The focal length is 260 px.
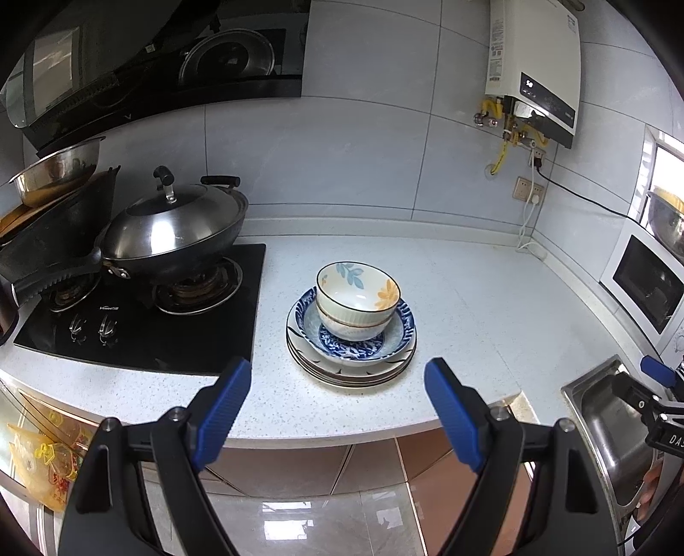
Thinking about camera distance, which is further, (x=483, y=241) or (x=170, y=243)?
(x=483, y=241)

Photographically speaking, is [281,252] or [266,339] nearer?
[266,339]

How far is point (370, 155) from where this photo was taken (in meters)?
0.618

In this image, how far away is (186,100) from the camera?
0.404 metres

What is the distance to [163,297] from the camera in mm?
429

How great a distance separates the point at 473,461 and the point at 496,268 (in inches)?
29.63

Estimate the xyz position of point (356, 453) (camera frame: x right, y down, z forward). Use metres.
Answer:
(0.031, 0.293, 0.388)

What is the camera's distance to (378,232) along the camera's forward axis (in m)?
0.749

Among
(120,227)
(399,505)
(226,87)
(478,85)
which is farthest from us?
(399,505)

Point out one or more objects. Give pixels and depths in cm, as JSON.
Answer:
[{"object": "speckled white countertop", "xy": [428, 300], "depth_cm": 51.9}, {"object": "blue-patterned deep plate", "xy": [375, 342], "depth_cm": 36.6}, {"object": "black gas hob", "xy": [140, 325], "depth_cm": 37.0}, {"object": "lidded wok", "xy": [179, 227], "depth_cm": 32.9}]

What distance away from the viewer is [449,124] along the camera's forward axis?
0.578 meters

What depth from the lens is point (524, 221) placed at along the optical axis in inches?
31.74

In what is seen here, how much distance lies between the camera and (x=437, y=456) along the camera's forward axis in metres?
0.550

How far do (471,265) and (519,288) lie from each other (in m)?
0.159

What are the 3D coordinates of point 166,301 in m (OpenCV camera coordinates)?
(-0.330, 0.030, 0.419)

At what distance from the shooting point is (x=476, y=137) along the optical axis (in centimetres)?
60.4

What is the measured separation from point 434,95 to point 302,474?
3.181 feet

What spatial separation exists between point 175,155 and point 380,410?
2.384 feet
